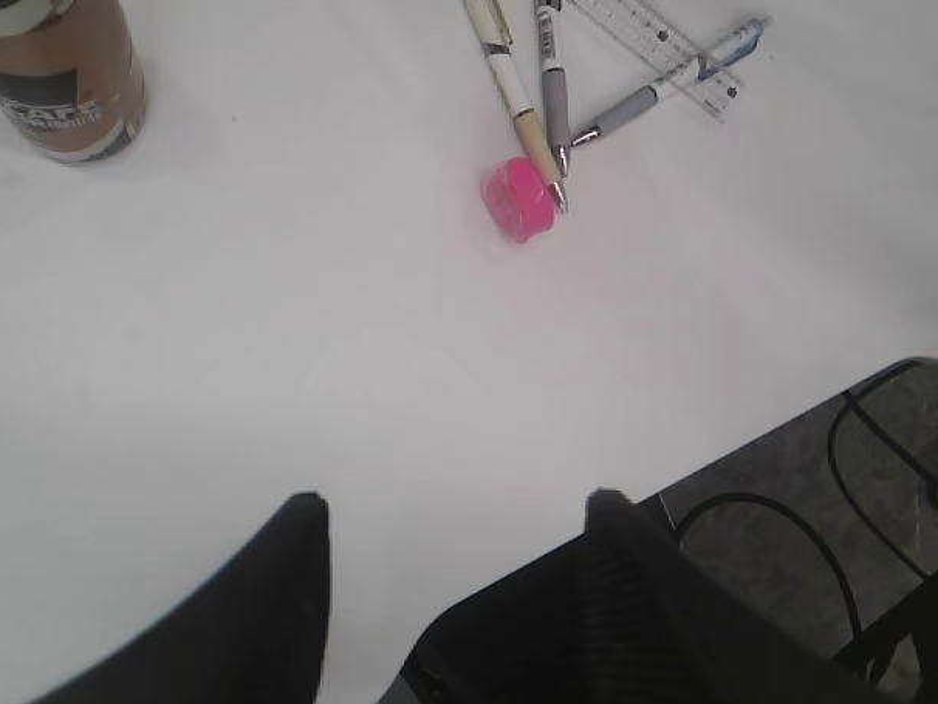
Tell me if the tool tip is pointed at the pink pencil sharpener located at [519, 198] with no more than 2 centimetres of miss. Return a boolean. -> false
How far do I shift left or right to line up with the coffee located at [47, 71]? -> 13.9 centimetres to the left
Along the line the hand is pointing, how far ahead of the fingertips does the coffee located at [47, 71] lie? -> 17.5 centimetres
need the TCP aimed at the coffee located at [47, 71], camera frame up or down? -> up
